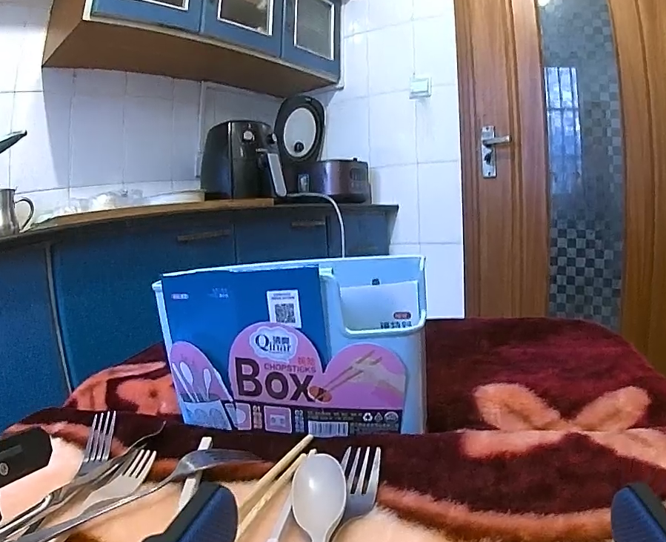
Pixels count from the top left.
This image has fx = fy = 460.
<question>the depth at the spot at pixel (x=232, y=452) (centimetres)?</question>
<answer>25.6cm or so.</answer>
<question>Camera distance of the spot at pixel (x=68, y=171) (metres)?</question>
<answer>It's about 1.169m away.</answer>
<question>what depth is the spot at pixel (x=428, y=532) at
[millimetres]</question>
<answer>It's about 171mm away.</answer>
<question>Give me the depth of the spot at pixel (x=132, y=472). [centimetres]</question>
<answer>Maybe 24.4cm.</answer>
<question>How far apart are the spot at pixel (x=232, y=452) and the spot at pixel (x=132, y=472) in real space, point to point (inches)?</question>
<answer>The distance is about 2.7in.</answer>
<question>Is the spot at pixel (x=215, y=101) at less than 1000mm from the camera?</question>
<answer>No.</answer>
